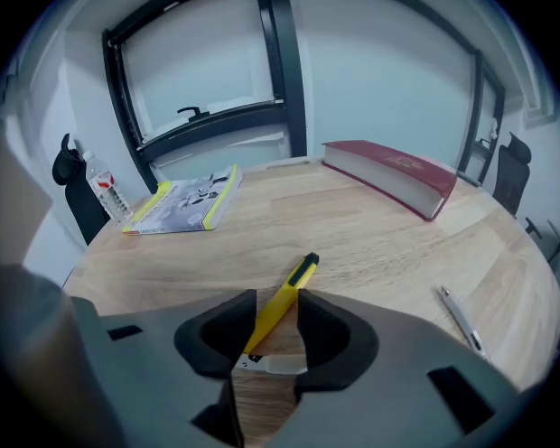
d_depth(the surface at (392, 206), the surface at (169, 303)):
2.8 inches
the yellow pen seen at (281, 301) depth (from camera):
4.0 inches
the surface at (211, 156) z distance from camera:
26.8 inches
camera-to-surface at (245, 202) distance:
9.2 inches
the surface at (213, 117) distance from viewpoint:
20.1 inches
